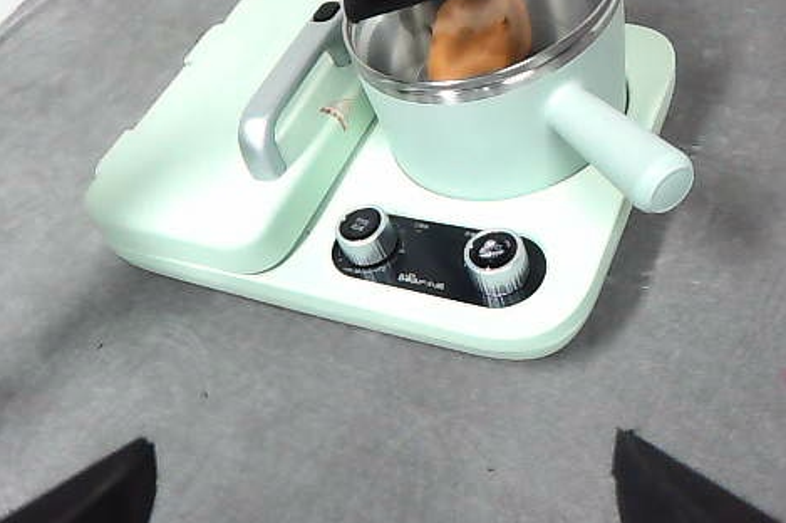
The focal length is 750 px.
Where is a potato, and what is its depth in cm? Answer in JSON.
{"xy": [475, 34], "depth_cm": 42.3}
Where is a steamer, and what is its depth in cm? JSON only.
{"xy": [481, 123], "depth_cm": 40.3}
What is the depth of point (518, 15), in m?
0.43
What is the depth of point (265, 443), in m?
0.47
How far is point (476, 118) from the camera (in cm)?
40.1
